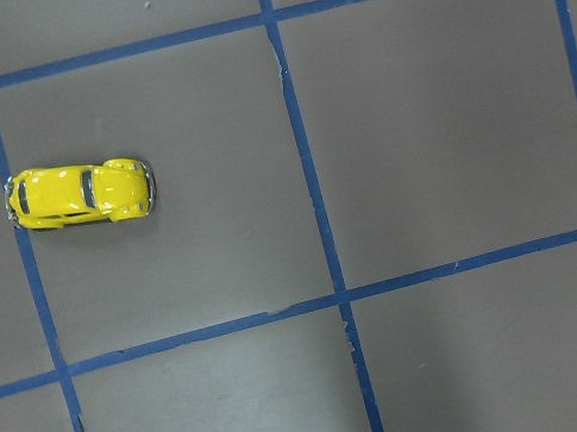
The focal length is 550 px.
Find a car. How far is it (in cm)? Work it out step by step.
Pixel: (44, 199)
Endpoints: (5, 203), (155, 185)
Apparent size = sqrt((155 - 5)**2 + (203 - 185)**2) = 151 px
True size ~ 11.7 cm
Distance = focal length * true size / apparent size = 550 * 11.7 / 151 = 42.6 cm
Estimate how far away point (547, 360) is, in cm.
47.3
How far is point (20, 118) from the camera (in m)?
0.448
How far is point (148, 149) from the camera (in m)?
0.453
